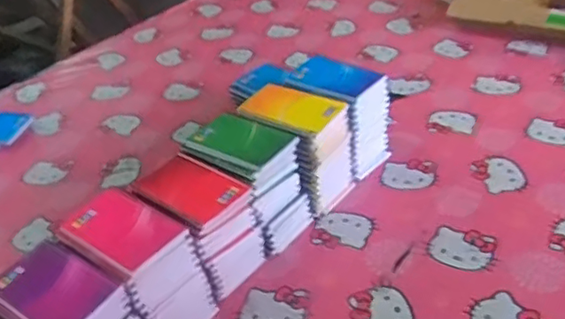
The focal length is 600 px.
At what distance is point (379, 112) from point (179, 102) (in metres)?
0.49

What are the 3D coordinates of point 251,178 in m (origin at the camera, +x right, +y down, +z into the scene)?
(-0.038, 0.024, 0.740)

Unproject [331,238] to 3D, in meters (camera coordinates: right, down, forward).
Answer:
(0.069, 0.112, 0.846)

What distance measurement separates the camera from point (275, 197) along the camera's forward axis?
0.79 meters

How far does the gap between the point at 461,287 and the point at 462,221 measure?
0.419 ft

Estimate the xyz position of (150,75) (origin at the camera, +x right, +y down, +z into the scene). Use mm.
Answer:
(-294, -186, 1324)

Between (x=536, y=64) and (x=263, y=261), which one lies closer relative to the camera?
(x=263, y=261)

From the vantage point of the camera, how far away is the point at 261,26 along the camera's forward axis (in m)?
1.51

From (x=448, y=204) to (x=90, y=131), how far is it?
0.67m

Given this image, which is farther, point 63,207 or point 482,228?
point 63,207

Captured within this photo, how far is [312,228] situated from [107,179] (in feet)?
1.23

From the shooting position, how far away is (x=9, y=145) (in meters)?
1.12

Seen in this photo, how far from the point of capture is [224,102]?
4.002 ft

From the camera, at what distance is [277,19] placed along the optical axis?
4.971 feet

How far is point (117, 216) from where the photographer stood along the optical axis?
687 millimetres

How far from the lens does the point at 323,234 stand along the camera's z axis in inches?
33.53

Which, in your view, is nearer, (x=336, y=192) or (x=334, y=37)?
(x=336, y=192)

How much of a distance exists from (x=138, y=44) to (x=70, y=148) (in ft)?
1.52

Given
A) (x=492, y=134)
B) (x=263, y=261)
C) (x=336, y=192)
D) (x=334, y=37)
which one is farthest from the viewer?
(x=334, y=37)

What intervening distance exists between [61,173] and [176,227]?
455 mm

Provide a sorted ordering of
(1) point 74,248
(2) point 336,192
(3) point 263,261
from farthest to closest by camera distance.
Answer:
(2) point 336,192 > (3) point 263,261 > (1) point 74,248

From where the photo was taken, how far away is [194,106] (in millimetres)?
1245

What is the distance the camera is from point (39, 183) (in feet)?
3.33
